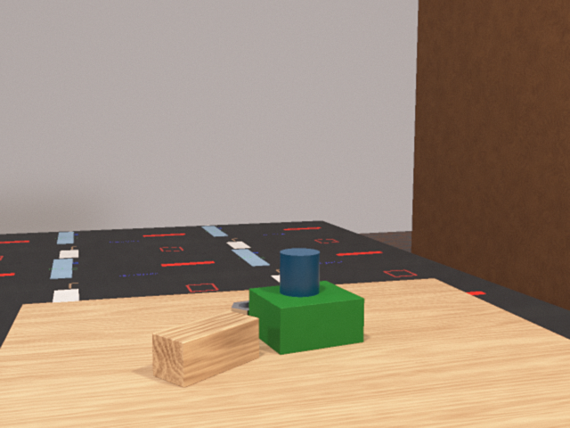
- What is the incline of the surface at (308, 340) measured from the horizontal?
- 90 deg.
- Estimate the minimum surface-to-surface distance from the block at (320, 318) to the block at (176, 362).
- 1.9 centimetres.
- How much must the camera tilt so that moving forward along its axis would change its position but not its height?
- 7 deg.
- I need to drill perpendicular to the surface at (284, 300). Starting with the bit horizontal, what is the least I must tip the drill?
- 90 deg.
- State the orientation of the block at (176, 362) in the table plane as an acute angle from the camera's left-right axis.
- 50 deg.
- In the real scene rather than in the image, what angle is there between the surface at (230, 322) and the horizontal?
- 2 deg.
